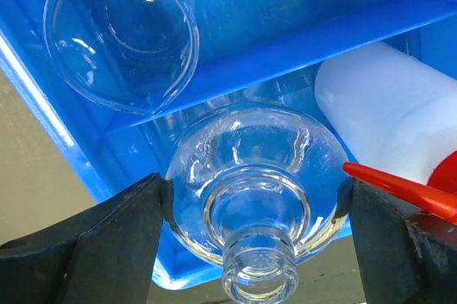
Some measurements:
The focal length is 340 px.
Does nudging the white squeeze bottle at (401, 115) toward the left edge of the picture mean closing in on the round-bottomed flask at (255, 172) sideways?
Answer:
yes
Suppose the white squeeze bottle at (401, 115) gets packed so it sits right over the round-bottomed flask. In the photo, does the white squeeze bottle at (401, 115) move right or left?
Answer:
left
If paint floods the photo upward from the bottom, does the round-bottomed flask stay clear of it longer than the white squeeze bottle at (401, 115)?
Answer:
no
